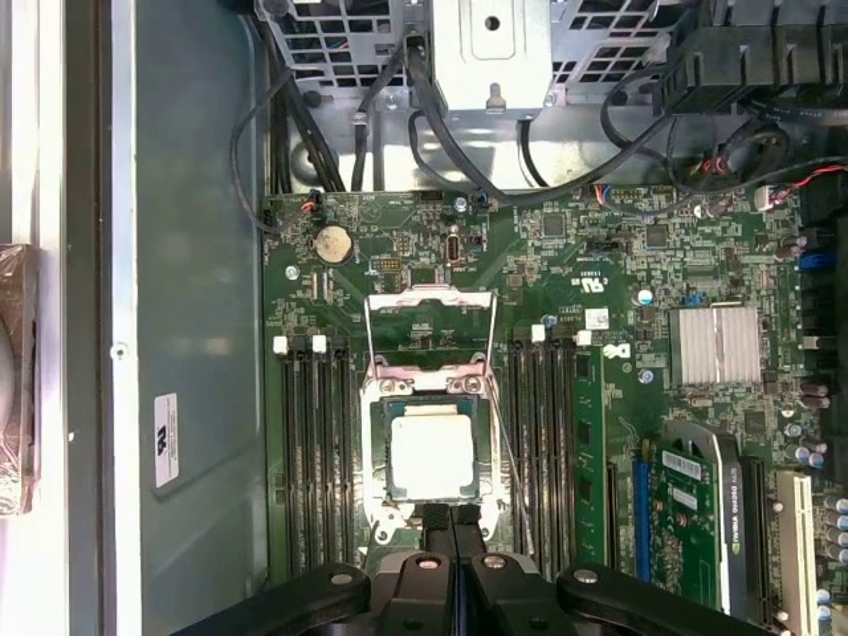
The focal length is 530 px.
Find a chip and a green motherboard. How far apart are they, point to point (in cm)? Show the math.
Chip: pixel (551, 221), depth ≈ 29.3 cm
Green motherboard: pixel (590, 281), depth ≈ 29.2 cm
Gap in the image plane ≈ 3.9 cm
Depth gap = 29.3 - 29.2 = 0.1 cm
Total distance = √(gap in the image plane² + depth gap²) = √(3.9² + 0.1²) = 3.9 cm
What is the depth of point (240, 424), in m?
0.25
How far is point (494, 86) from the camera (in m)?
0.21
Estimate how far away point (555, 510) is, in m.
0.29
